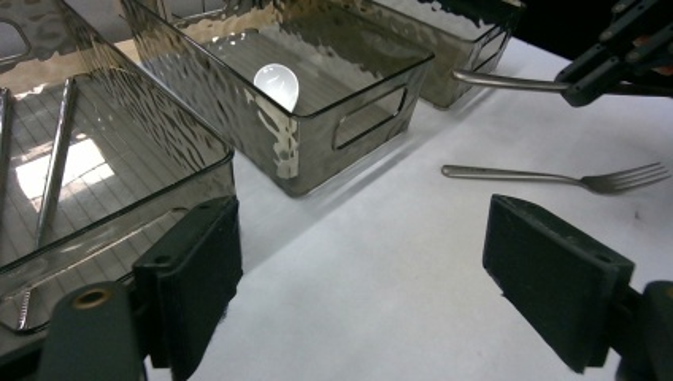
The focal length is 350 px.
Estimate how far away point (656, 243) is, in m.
0.273
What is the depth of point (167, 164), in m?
0.268
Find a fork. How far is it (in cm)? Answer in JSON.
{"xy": [615, 183], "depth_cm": 31.9}
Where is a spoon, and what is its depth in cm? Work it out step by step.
Pixel: (273, 81)
Edge pixels: (260, 68), (298, 97)
Span in pixels = √((298 - 260)² + (97 - 68)²) = 48 px
Real span ≈ 4.7 cm
Depth = focal length · real span / span in pixels = 350 · 4.7 / 48 = 34.3 cm
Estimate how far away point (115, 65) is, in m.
0.256
